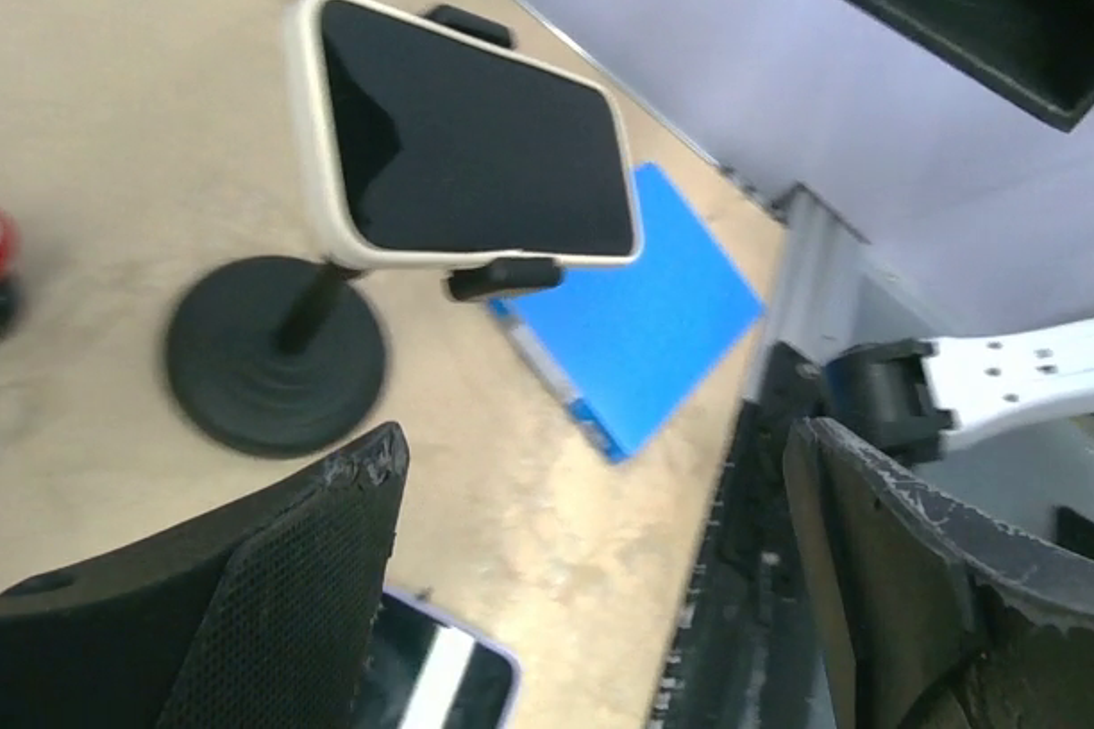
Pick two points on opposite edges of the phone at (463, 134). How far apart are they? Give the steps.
True size ≈ 7.5 cm
Edges: (461, 33), (466, 267)
Size in pixels = √((466 - 461)² + (267 - 33)²) = 234 px
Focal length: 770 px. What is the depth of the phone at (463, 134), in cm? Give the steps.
Distance = focal length · true size / size in pixels = 770 · 7.5 / 234 = 24.7 cm
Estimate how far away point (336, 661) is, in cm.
11.2
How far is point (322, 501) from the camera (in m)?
0.11
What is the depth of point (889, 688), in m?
0.10
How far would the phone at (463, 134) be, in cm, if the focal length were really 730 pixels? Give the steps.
Distance = focal length · true size / size in pixels = 730 · 7.5 / 234 = 23.4 cm
